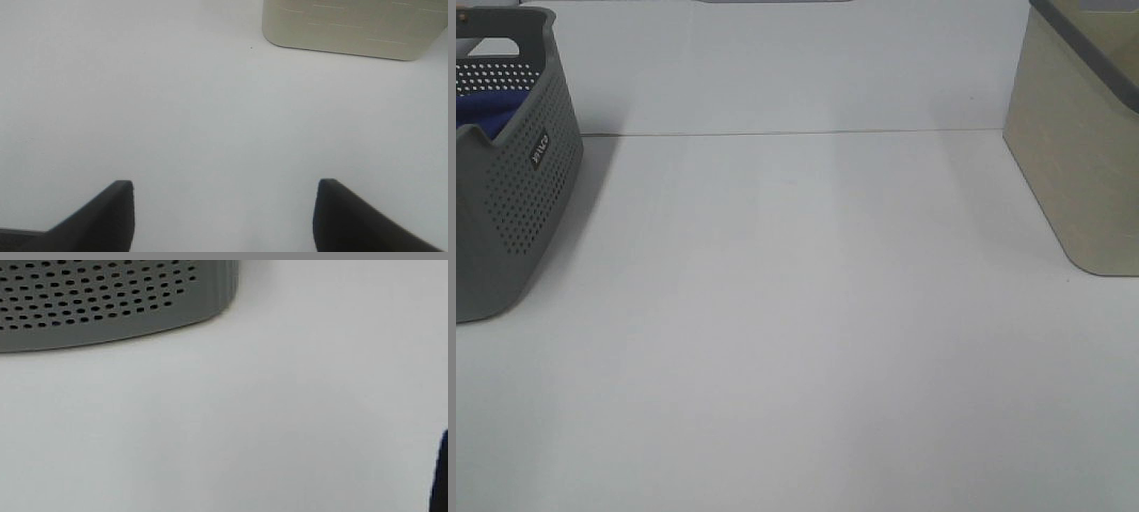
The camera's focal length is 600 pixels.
**what's the side-to-side gap from the fingers to the grey perforated basket near (91, 271)
(A) left by 65 millimeters
(B) right by 65 millimeters**
(A) left by 65 millimeters

**How far is it, along the gripper's heading, from the fingertips to the grey perforated basket near (91, 271)?
(A) 275 millimeters
(B) 542 millimeters
(C) 1070 millimeters**
(A) 275 millimeters

